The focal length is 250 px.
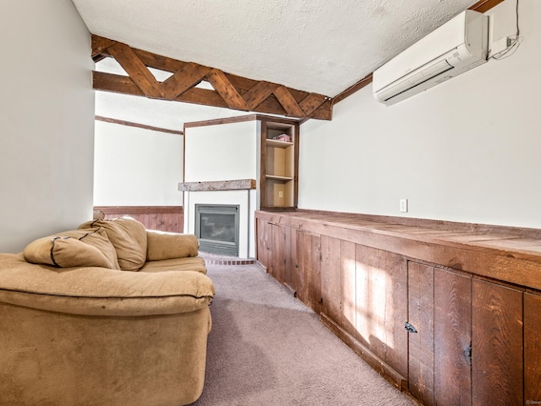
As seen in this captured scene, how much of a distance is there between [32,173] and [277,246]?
2399 millimetres

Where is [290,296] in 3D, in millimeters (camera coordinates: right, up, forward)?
(225, -1037, 2739)

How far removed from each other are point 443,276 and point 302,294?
63.0 inches

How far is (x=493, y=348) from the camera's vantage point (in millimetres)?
992

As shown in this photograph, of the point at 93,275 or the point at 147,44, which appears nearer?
the point at 93,275

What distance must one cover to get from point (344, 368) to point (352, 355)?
0.56ft

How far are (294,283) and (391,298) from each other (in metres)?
1.40

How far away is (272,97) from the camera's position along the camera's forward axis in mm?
2907

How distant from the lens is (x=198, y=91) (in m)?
2.59

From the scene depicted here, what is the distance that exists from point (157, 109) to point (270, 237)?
9.07 ft

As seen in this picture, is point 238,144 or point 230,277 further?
point 238,144

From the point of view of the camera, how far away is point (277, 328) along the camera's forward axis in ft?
6.80

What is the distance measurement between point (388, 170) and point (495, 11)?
1210 mm

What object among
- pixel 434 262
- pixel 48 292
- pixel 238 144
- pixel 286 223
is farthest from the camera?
pixel 238 144

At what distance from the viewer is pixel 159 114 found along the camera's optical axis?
429 centimetres

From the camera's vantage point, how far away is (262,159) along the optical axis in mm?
4040

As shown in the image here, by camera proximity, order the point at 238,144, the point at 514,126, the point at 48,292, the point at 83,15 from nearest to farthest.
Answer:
the point at 48,292 < the point at 514,126 < the point at 83,15 < the point at 238,144

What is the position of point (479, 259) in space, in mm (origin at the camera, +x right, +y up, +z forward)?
(867, -236, 1027)

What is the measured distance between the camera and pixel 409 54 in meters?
1.90

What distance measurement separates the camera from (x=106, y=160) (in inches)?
176

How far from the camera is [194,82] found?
2.51 meters

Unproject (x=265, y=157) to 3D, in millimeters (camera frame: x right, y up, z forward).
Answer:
(-87, 739, 4071)
